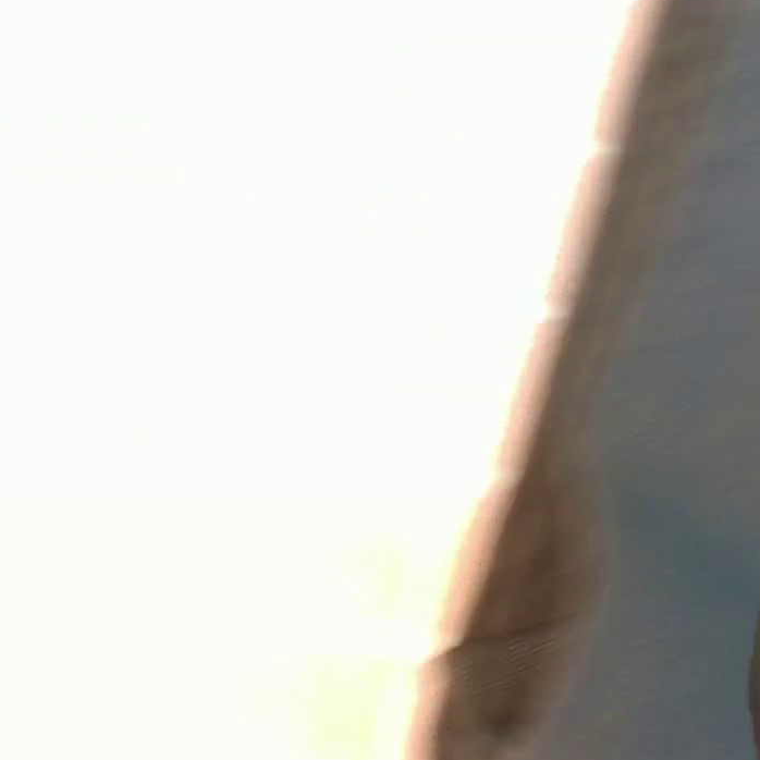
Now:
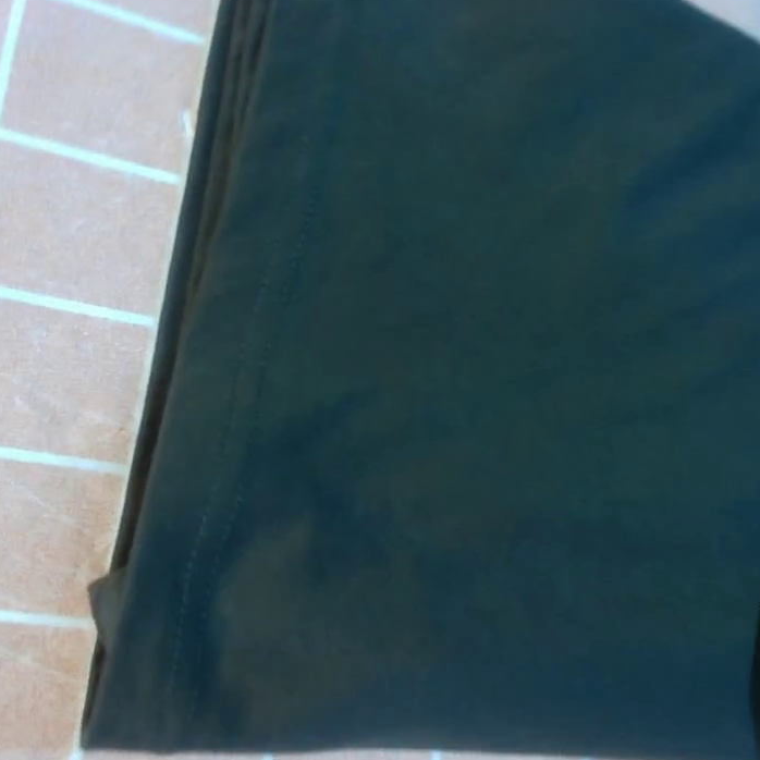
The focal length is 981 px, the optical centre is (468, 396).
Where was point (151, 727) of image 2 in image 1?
out of view
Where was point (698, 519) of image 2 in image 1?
out of view
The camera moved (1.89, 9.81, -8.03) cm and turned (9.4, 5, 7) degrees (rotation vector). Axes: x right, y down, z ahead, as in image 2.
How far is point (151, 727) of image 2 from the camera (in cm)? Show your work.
Same point in image 1: out of view, so can't triangulate
Estimated depth ≈ 24.8 cm
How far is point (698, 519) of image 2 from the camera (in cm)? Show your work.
Same point in image 1: out of view, so can't triangulate
Estimated depth ≈ 30.1 cm
